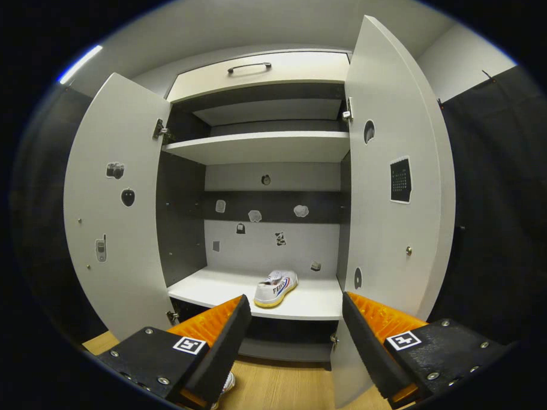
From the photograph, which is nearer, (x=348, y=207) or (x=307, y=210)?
(x=348, y=207)

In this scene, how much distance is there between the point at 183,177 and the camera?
58.4cm

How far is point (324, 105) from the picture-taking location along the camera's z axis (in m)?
0.491

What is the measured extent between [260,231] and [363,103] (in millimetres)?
570

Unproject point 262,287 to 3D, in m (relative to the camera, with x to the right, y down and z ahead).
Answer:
(-0.032, 0.235, 0.441)

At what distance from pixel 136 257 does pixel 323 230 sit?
1.920 ft

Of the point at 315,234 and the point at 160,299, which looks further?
the point at 315,234

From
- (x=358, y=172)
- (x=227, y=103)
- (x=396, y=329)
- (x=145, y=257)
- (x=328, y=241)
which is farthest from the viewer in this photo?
(x=328, y=241)

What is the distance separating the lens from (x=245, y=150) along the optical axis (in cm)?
50.7

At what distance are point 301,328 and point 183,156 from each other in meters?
0.787

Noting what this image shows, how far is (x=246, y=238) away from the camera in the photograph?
0.696m

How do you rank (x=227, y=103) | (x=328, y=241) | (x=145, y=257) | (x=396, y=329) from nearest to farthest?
(x=396, y=329) < (x=145, y=257) < (x=227, y=103) < (x=328, y=241)

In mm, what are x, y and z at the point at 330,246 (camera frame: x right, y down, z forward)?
(201, 168, 637)

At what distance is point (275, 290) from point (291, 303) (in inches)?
2.34

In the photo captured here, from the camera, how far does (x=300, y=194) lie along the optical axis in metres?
0.652

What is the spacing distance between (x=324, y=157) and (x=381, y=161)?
377 mm

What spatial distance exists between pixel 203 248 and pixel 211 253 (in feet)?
0.137

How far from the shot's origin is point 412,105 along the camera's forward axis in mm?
104

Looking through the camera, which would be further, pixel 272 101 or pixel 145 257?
pixel 272 101

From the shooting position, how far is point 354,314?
0.351ft

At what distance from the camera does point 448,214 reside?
0.278ft

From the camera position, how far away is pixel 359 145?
0.278 m

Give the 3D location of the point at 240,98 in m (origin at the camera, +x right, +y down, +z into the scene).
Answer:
(-0.102, -0.343, 0.457)
